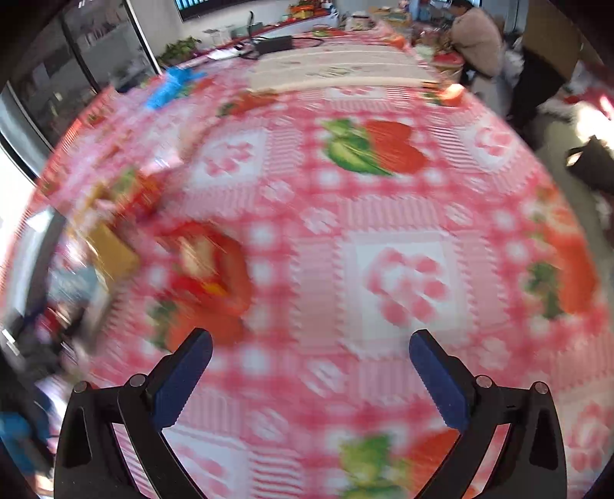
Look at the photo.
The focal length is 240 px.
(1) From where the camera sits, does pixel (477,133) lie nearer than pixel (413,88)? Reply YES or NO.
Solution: YES
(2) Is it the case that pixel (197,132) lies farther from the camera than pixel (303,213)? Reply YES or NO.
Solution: YES
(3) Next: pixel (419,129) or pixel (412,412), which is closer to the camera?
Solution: pixel (412,412)
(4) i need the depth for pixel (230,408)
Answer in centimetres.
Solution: 10.8 centimetres
